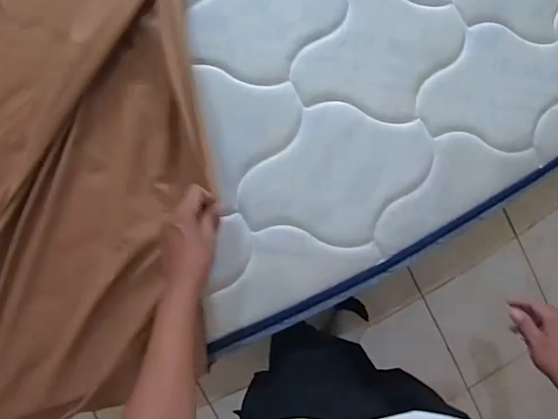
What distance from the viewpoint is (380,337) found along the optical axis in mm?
1281

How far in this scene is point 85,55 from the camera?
2.383 feet

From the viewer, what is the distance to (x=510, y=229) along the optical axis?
1.288m

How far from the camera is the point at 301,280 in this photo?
75.3cm

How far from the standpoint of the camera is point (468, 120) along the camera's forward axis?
764 mm

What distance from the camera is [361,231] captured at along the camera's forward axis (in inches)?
30.22

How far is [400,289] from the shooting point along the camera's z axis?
1.287 meters

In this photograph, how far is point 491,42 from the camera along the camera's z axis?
78.8 cm

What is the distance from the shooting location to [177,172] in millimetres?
750

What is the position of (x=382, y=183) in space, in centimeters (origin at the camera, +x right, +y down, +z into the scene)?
(15.2, -3.6, 76.8)
